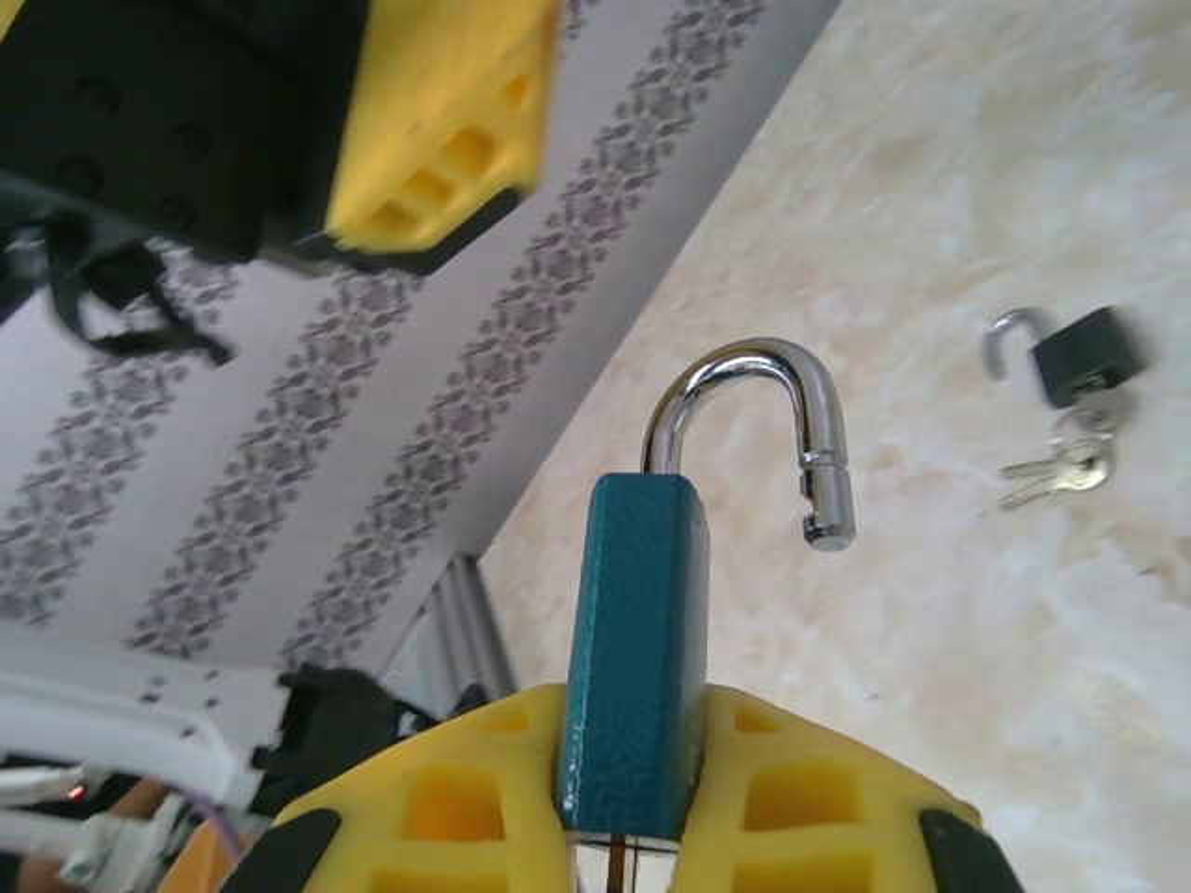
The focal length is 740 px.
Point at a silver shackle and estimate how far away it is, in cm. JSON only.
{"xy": [752, 356], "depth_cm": 11.3}
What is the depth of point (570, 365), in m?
0.744
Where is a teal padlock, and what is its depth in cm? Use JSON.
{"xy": [637, 631], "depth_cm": 7.6}
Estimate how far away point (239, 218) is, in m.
0.147
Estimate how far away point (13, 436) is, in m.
0.620
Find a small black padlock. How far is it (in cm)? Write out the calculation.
Pixel: (1080, 354)
Opposite edges: (1070, 327), (1102, 390)
Apparent size = √((1102 - 1070)² + (390 - 327)²) = 71 px
Physical size ≈ 2.7 cm
Depth = focal length · physical size / apparent size = 740 · 2.7 / 71 = 28.1 cm
